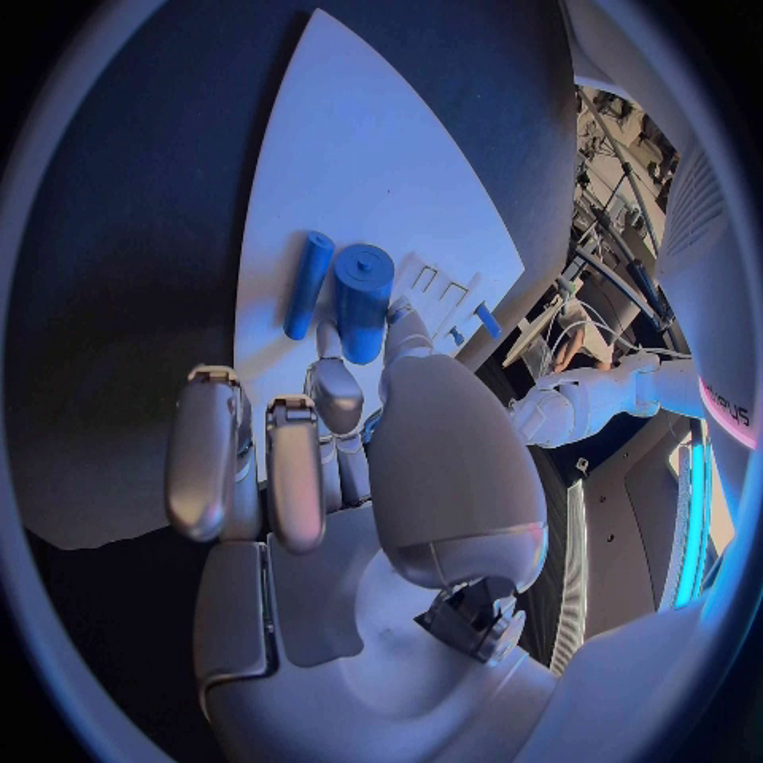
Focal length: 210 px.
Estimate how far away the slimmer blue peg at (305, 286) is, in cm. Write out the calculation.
Actual span: about 4.9 cm
Edges: (289, 336), (323, 233)
Span in the image = sqrt((323 - 289)^2 + (336 - 233)^2) = 108 px
Depth = focal length * actual span / span in the image = 210 * 4.9 / 108 = 9.5 cm
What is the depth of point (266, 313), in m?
0.11
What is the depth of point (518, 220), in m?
0.19
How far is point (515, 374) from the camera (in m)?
2.37
